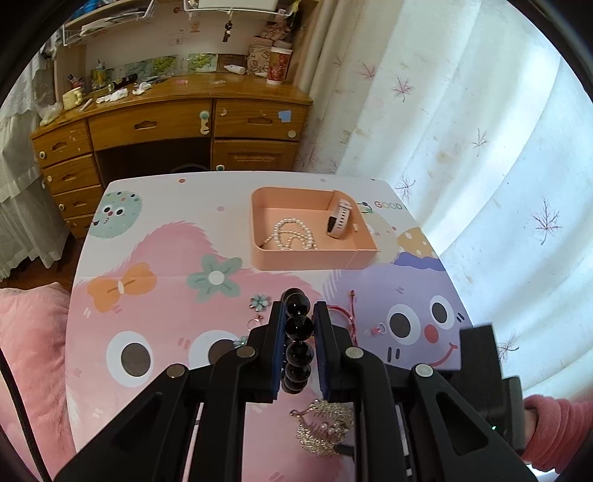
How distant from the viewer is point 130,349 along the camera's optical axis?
0.650ft

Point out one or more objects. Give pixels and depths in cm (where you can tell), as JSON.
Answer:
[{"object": "pearl necklace", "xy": [290, 234]}, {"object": "flower earring", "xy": [259, 302], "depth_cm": 27.2}, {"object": "low table", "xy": [159, 208], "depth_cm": 33.2}, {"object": "wooden desk", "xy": [166, 126], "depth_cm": 60.7}, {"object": "pink tray", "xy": [259, 256], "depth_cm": 28.5}, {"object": "white watch", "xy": [339, 219], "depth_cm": 33.8}]

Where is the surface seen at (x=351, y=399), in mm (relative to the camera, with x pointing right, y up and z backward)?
(20, -52, -67)

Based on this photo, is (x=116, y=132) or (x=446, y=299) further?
(x=116, y=132)

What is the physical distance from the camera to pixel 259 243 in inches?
13.08

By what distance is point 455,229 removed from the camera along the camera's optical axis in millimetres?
374

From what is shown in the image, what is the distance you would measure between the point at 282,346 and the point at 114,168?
3.556 feet

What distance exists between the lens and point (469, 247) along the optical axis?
33.9 centimetres

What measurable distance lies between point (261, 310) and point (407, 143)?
504 millimetres

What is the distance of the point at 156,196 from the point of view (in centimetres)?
34.7

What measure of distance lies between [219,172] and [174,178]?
0.093 metres

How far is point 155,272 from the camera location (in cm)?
26.6

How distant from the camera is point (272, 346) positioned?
8.4 centimetres

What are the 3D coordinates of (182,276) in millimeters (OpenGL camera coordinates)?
(-148, -32, -275)

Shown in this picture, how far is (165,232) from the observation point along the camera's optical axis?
30.8cm

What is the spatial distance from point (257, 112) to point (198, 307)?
0.691 m

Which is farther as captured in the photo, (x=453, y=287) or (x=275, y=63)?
(x=275, y=63)

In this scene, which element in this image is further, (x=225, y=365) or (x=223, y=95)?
(x=223, y=95)
